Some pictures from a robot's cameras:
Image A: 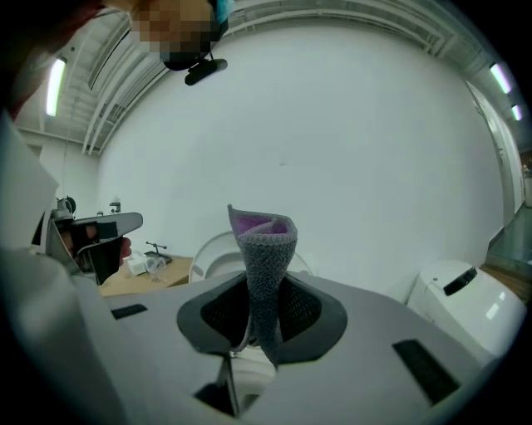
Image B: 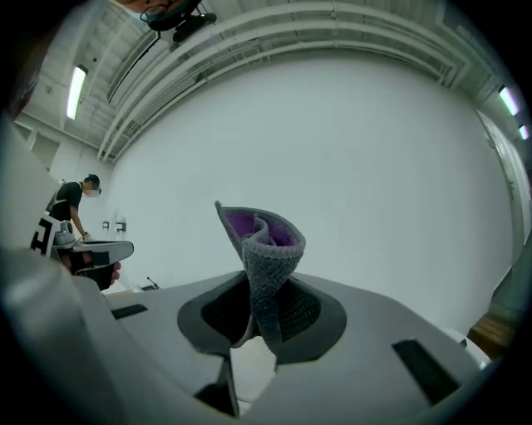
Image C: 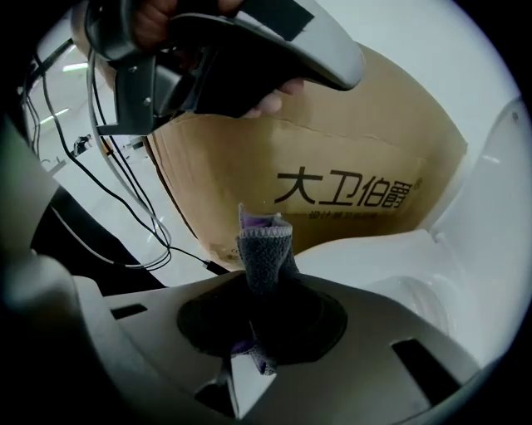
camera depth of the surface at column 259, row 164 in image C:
189 mm
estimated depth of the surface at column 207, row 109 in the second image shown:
821 mm
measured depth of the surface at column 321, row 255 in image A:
447 mm
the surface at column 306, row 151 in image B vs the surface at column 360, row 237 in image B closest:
the surface at column 360, row 237 in image B
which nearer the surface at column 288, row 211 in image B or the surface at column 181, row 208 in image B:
the surface at column 288, row 211 in image B
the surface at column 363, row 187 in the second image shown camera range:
427 mm
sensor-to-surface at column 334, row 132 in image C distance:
153 mm
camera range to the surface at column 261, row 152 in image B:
585 mm
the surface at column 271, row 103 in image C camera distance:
91 mm
